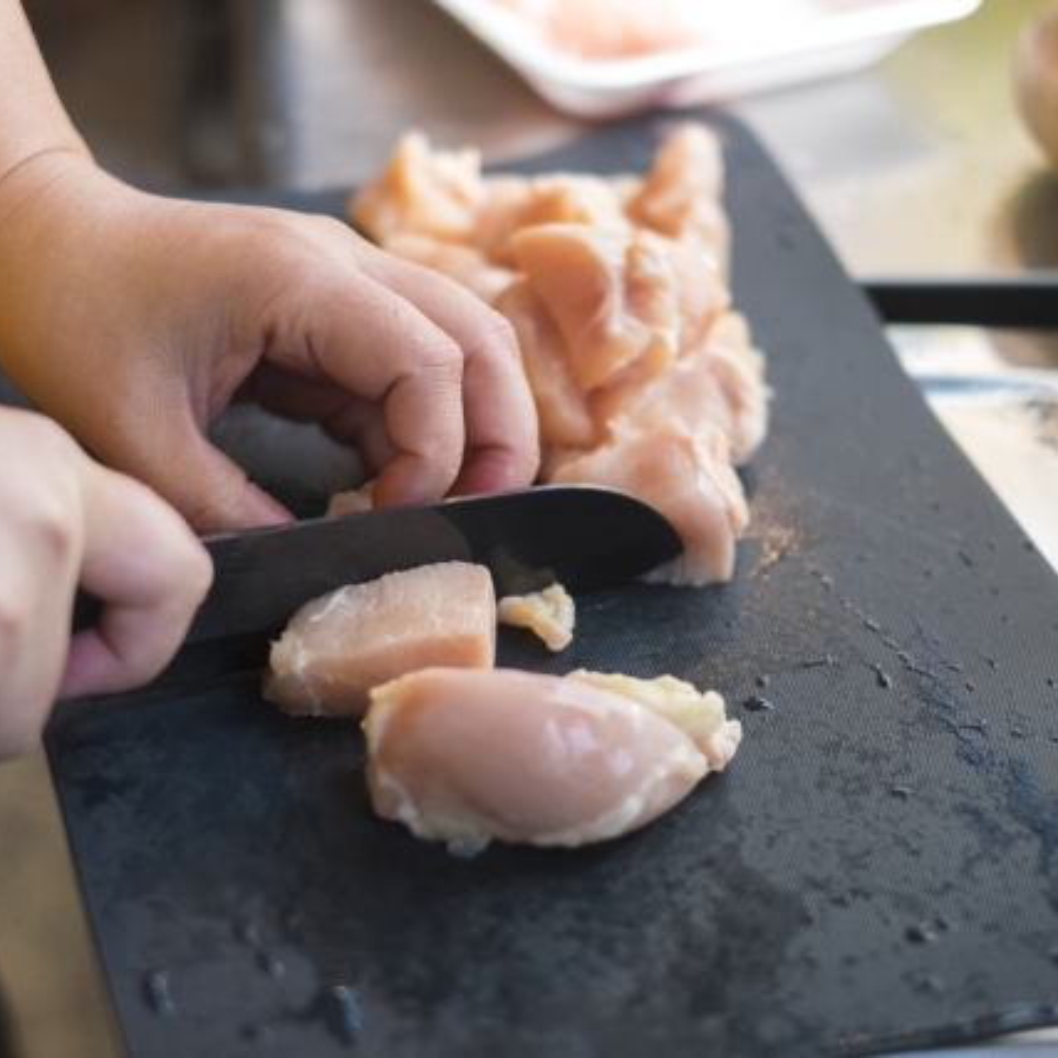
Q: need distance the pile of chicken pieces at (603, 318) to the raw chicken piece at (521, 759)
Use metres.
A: 0.157 m.
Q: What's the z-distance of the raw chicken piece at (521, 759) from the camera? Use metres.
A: 0.497 m.
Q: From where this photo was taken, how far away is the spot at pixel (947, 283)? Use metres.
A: 0.720 m.
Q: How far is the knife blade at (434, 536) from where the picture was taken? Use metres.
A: 0.546 m.
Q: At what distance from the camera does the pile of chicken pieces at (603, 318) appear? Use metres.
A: 0.602 m.
